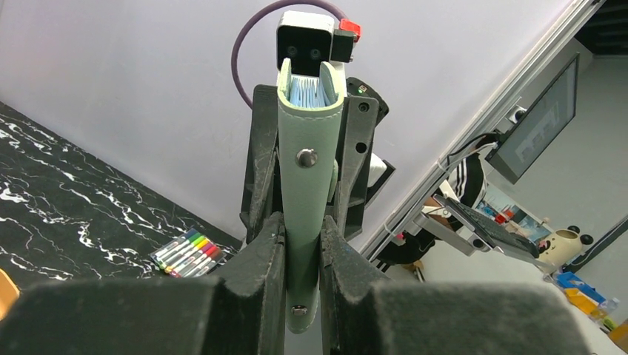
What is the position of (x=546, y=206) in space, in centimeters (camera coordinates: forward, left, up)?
(294.0, -221.8, -24.3)

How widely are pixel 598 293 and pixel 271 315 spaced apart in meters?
3.002

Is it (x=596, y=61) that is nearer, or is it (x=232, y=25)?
(x=232, y=25)

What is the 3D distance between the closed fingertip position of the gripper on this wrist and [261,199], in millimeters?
42

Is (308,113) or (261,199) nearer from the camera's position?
(308,113)

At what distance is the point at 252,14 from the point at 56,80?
0.503m

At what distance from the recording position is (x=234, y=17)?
2.276ft

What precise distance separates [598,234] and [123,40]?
3328 millimetres

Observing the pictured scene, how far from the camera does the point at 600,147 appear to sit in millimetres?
2791

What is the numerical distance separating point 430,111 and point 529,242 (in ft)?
1.733

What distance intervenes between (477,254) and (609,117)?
1701mm

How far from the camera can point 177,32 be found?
2.327 feet

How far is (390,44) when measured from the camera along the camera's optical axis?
0.702 metres

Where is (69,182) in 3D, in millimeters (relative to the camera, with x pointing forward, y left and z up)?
(671, 506, -4)

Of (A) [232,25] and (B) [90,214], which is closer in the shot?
(B) [90,214]

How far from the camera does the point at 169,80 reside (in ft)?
2.448

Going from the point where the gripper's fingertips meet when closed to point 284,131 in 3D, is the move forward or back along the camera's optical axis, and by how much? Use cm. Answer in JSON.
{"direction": "back", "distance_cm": 5.4}

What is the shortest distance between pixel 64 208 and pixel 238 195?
1.213 feet

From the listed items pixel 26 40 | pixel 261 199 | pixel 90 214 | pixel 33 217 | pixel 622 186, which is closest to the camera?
pixel 261 199

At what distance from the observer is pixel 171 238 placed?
71.1cm

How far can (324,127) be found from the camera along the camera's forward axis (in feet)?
0.306

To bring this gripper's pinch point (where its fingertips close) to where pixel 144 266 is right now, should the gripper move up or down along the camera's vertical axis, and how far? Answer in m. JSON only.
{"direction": "down", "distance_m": 0.147}

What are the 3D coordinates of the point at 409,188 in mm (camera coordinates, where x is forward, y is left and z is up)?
(818, -258, -20)

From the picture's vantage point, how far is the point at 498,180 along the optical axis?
3.489 m

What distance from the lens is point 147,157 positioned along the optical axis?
32.06 inches

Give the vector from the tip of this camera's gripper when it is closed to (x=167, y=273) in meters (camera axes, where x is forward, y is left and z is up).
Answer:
(0.470, 0.271, -0.163)

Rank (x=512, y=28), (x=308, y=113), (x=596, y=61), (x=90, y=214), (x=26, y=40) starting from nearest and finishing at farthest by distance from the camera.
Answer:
(x=308, y=113), (x=90, y=214), (x=512, y=28), (x=26, y=40), (x=596, y=61)
